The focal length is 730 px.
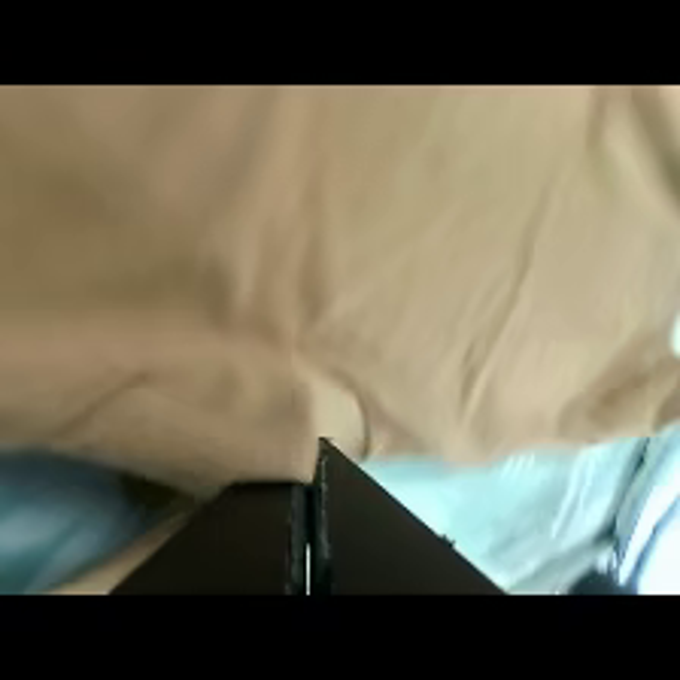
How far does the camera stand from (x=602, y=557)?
2.314 feet

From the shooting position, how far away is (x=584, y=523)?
63.9cm

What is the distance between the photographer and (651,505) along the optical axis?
716 millimetres

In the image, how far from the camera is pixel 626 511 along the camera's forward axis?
71.1 cm

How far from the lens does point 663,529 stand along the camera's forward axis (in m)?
0.74

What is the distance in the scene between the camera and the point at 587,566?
680 mm

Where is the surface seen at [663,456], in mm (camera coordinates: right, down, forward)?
(334, 101, 703)

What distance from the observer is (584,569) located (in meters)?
0.68

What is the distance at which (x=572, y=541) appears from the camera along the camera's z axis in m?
0.63

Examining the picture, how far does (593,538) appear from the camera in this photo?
0.68m
